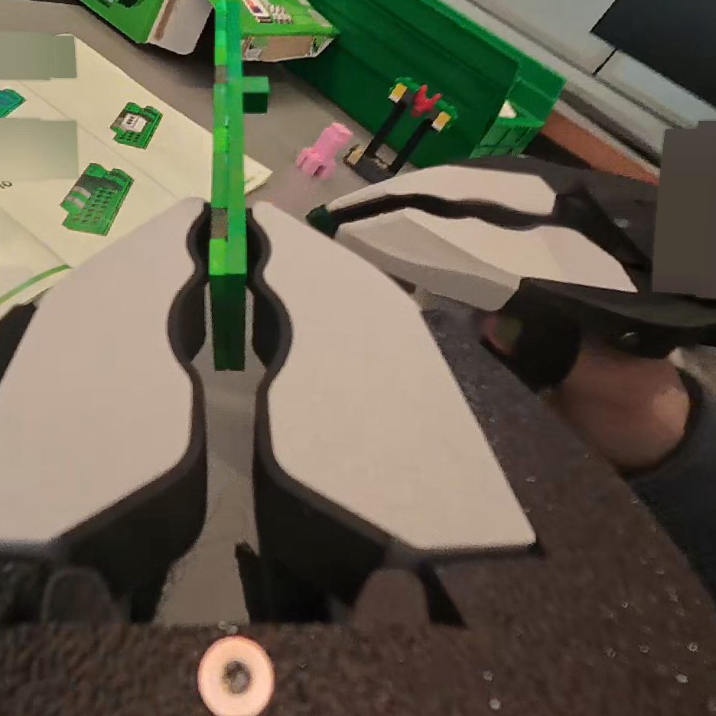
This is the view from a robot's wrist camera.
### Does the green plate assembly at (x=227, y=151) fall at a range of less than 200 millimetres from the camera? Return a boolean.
True

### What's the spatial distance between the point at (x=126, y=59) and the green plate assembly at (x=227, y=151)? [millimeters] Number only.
371

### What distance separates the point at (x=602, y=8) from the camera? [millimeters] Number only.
3716

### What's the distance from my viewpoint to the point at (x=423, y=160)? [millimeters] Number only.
604

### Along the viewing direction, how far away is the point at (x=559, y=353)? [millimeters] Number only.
224

